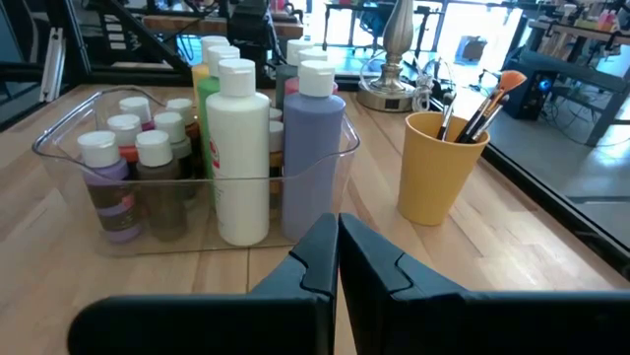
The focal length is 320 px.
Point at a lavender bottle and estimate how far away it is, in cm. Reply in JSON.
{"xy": [313, 107], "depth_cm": 24.2}
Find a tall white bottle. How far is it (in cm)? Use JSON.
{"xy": [237, 106], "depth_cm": 22.9}
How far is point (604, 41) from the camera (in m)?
2.61
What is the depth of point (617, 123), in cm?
269.8
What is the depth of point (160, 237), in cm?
27.5
